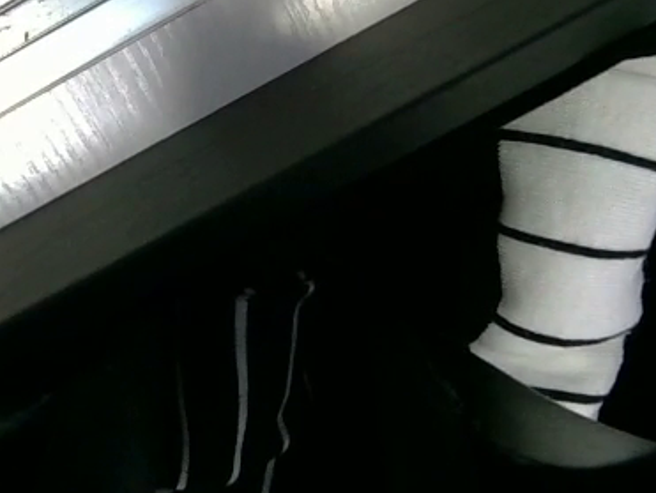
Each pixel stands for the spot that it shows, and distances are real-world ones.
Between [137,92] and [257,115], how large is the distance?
0.130 ft

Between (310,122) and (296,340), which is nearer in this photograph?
(310,122)

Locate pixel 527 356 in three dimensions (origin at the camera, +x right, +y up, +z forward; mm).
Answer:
(37, -20, 131)

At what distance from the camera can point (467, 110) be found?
8.7 cm

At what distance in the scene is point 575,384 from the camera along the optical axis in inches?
5.24

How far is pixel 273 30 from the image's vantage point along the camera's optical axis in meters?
0.15

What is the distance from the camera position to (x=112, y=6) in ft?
0.49

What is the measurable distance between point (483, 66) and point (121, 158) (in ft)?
0.32

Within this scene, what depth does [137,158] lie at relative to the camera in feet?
0.50

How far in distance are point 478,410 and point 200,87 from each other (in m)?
0.10

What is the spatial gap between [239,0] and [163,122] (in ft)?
0.10

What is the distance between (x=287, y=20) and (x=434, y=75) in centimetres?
6.9

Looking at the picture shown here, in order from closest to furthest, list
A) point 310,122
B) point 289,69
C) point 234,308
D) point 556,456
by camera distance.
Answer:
point 556,456
point 310,122
point 234,308
point 289,69

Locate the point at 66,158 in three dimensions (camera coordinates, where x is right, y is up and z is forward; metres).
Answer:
(-0.059, 0.020, 0.154)

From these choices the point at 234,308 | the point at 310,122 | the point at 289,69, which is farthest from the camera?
the point at 289,69

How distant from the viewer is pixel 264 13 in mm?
150

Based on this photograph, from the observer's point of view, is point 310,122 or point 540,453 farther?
point 310,122

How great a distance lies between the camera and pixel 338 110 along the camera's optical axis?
0.10 metres

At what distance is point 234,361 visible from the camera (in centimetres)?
13.5

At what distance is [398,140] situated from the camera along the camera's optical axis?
88 millimetres

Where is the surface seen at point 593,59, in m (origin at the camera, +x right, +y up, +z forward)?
(0.033, 0.024, 0.087)

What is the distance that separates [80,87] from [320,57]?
2.12 inches
